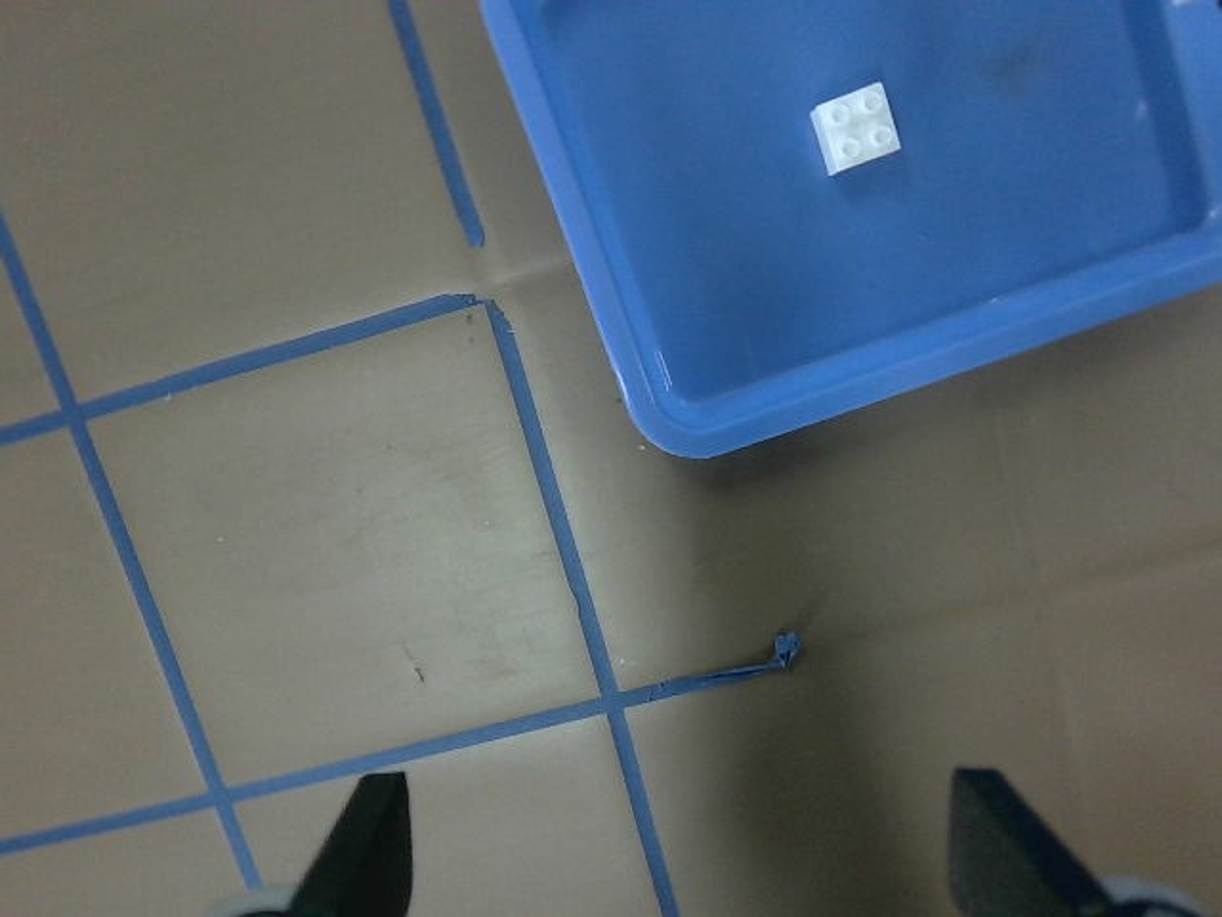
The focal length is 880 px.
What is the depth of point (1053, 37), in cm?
42.8
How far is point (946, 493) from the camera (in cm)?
47.4
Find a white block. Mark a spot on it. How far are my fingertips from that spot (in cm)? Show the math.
Where the fingertips would meet: pixel (684, 779), depth ≈ 16.0 cm
White block: pixel (854, 125), depth ≈ 42.0 cm
Forward = object depth − fingertip depth = 42.0 − 16.0 = 26.0 cm
Right of the fingertips ≈ 10.0 cm
Down from the fingertips ≈ -21.7 cm
Total distance = √(forward² + right² + down²) = √(26.0² + 10.0² + (-21.7)²) = 35.3 cm
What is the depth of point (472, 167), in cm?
45.0
